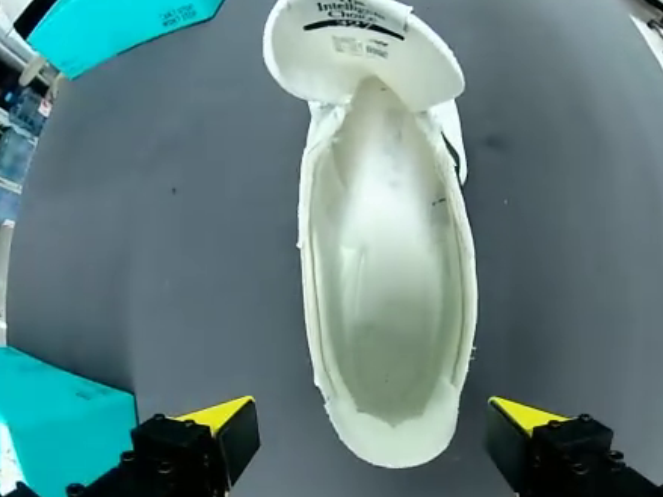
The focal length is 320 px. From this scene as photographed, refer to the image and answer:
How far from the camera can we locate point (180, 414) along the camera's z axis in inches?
8.48

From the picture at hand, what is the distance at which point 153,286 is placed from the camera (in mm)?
239

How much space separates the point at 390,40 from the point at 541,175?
203mm

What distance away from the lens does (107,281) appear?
24.8cm

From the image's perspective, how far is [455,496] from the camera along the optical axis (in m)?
0.175

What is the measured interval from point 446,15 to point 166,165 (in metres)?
0.323

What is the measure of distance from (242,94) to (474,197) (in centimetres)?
22.4

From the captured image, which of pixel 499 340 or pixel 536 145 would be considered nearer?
pixel 499 340

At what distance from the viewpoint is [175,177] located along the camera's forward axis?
0.844 ft

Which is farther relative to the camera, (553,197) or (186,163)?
(186,163)

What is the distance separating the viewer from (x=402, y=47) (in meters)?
0.085

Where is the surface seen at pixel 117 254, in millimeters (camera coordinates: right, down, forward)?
(-203, 0, 252)

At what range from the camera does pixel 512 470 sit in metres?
0.062

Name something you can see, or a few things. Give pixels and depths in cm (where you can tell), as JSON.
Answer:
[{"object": "tongue", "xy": [363, 35], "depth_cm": 8.6}, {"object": "white shoe", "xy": [385, 260]}]

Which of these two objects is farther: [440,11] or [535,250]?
[440,11]

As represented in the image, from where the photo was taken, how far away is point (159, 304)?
0.235 m

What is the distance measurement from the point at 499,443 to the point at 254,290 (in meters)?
0.187

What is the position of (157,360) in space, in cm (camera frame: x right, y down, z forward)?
(-14.8, 8.7, 22.7)
